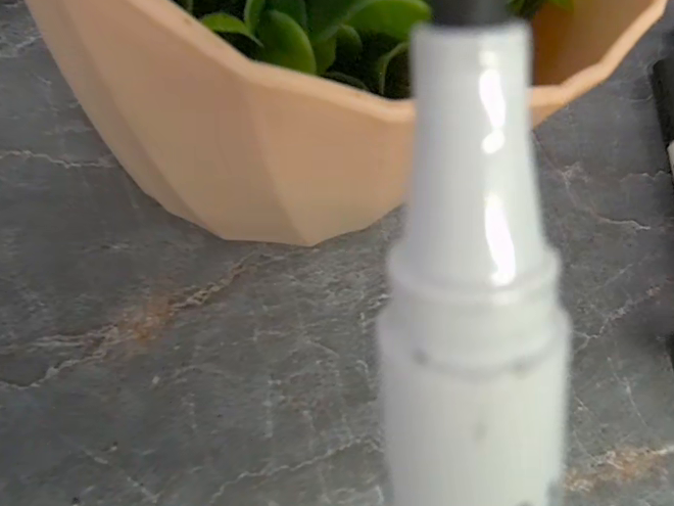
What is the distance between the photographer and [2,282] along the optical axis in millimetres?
203

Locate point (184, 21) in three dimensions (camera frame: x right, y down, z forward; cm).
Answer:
(-2.0, -2.9, 9.7)

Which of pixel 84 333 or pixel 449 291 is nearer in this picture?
pixel 449 291

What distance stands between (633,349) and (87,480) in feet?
0.592

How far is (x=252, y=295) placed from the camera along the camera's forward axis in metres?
0.216

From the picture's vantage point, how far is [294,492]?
20.5 centimetres

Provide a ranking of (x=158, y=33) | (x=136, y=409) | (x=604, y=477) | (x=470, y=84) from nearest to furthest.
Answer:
(x=470, y=84) → (x=158, y=33) → (x=136, y=409) → (x=604, y=477)

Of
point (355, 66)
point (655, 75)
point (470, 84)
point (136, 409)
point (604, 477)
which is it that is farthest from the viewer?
point (655, 75)

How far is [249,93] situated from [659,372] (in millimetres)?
202

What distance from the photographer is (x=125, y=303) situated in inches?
8.20

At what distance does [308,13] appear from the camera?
12.8cm

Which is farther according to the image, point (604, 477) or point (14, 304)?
point (604, 477)

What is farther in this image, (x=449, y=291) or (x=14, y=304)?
(x=14, y=304)

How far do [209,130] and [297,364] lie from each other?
10.6 centimetres

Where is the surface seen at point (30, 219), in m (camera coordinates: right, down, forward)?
(-0.082, -0.009, 0.209)

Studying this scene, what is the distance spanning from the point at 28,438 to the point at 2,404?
0.010 meters

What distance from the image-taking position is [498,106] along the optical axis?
1.92 inches

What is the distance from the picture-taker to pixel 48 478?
0.194m

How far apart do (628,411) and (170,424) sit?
152 mm

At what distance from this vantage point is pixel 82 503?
7.63 inches

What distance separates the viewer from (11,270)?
20.4 cm

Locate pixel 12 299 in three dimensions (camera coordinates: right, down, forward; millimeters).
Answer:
(-84, 11, 203)

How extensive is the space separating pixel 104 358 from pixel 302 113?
122mm
